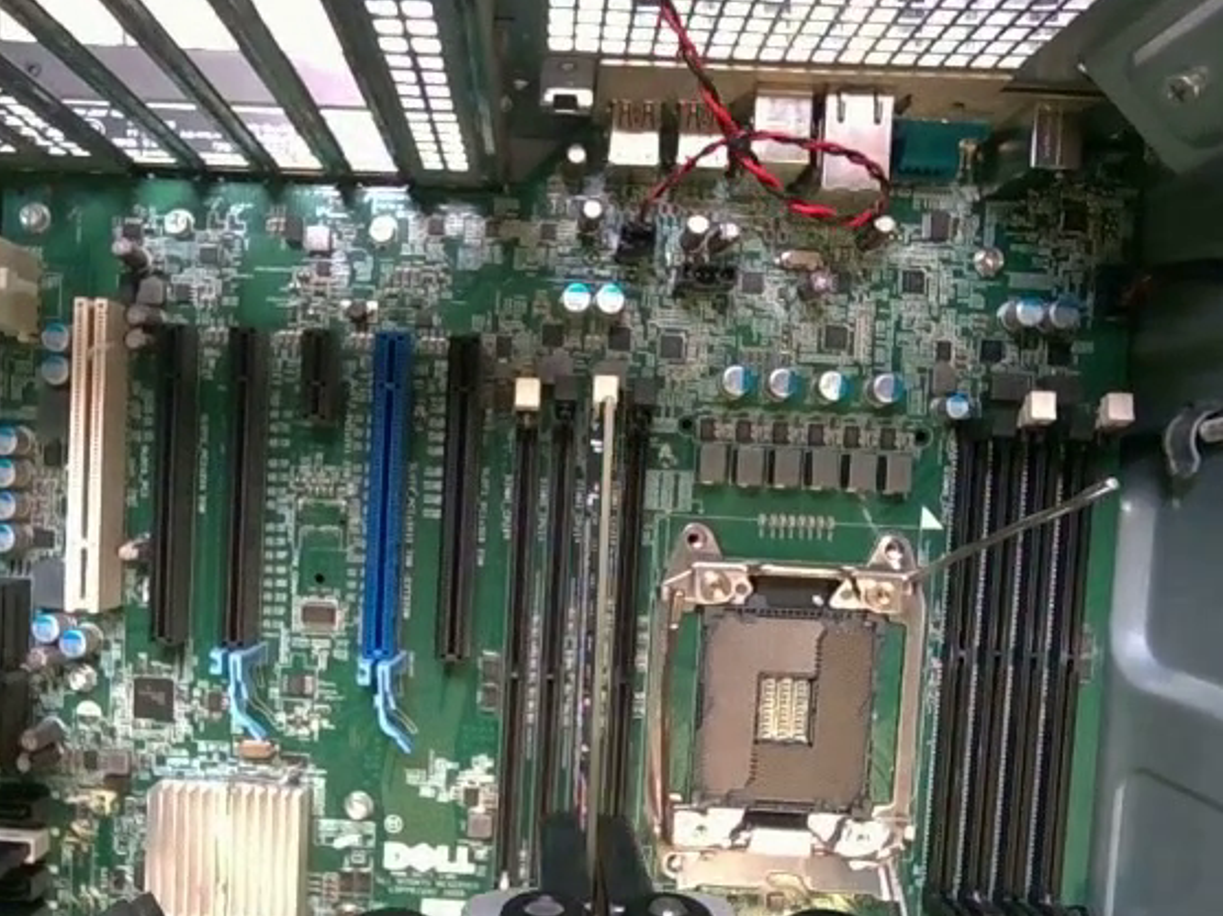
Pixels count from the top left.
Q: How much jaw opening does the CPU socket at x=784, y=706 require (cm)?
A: Probably around 7.8 centimetres.
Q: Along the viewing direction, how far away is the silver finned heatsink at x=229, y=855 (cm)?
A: Looks like 24.6 centimetres.
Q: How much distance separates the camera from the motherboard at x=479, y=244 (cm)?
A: About 24.5 centimetres from the camera.
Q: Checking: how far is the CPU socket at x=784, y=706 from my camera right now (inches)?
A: Maybe 9.7 inches.
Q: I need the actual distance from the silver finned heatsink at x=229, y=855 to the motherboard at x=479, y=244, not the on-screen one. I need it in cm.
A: Looks like 18.8 centimetres.
